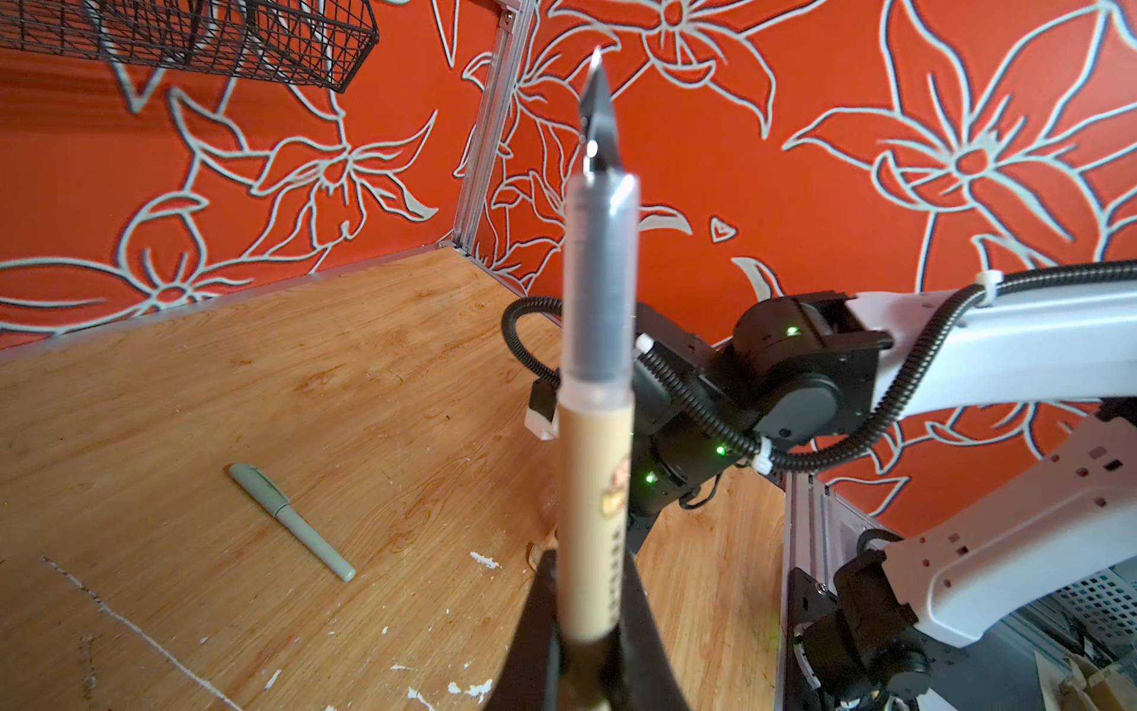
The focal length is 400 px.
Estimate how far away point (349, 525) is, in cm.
35.0
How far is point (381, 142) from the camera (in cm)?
57.1
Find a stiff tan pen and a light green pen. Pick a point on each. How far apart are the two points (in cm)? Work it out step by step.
Stiff tan pen: pixel (601, 215), depth: about 5.3 cm
Light green pen: pixel (246, 475), depth: about 33.7 cm
Offset in the image plane: about 31.0 cm
Depth offset = 33.7 - 5.3 = 28.4 cm
Straight-line distance = sqrt(offset in the image plane^2 + depth offset^2) = sqrt(31.0^2 + 28.4^2) = 42.0 cm
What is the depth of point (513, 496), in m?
0.432
